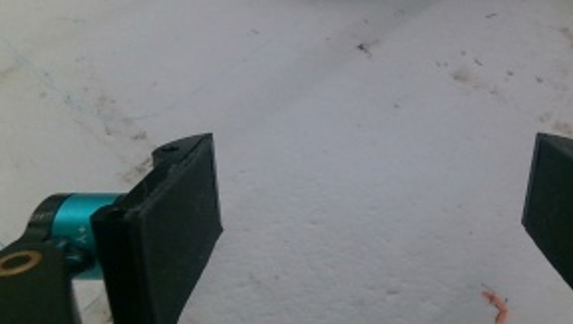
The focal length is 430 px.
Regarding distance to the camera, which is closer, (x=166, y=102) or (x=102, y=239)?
(x=102, y=239)

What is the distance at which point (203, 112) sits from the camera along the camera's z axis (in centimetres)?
19.8

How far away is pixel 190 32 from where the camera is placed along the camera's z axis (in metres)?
0.237

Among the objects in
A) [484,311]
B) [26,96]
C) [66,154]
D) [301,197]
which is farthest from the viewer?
[26,96]

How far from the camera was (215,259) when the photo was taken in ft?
0.503

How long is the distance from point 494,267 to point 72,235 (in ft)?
0.421

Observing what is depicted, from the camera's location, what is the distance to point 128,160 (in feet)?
0.601

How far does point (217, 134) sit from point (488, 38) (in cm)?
15.2

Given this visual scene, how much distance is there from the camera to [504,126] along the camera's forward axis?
0.600 feet

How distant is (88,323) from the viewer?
127 mm

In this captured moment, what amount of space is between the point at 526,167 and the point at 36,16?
10.36 inches

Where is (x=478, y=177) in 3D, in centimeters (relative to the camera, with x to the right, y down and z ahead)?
(7.8, 0.6, 16.7)

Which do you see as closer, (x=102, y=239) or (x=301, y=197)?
(x=102, y=239)

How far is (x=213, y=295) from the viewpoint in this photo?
0.477ft

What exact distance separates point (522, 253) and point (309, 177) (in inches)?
3.28

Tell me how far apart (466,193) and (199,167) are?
0.111 metres

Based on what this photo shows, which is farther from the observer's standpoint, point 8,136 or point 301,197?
point 8,136

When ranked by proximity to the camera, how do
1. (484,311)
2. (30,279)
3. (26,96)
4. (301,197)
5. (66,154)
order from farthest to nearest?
1. (26,96)
2. (66,154)
3. (301,197)
4. (484,311)
5. (30,279)

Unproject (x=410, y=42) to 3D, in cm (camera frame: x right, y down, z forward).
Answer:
(6.6, -6.4, 22.3)

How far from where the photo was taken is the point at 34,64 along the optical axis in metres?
0.225

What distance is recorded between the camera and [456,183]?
16.6 cm

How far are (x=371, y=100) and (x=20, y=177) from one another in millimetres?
148

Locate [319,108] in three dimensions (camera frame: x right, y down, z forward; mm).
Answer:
(15, -25, 196)
